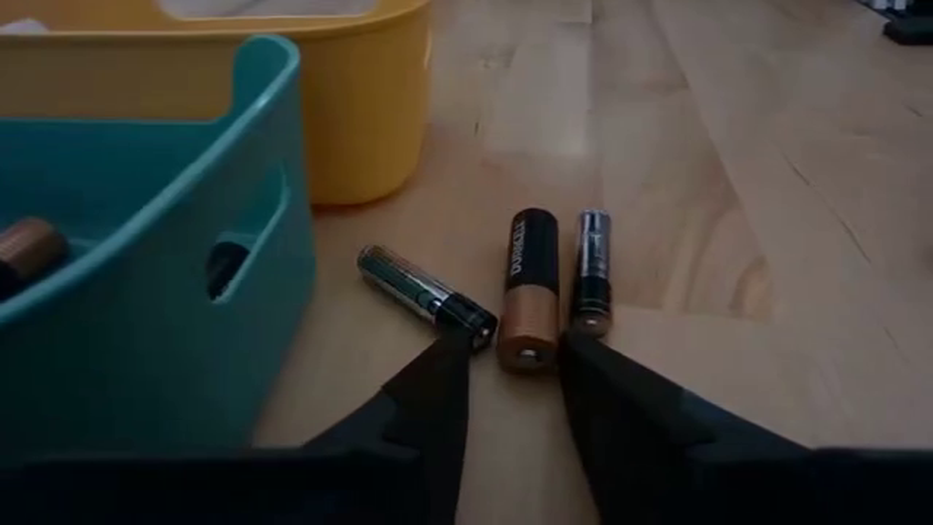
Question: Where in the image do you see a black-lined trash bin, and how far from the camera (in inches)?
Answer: not in frame

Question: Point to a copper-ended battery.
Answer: [529, 285]

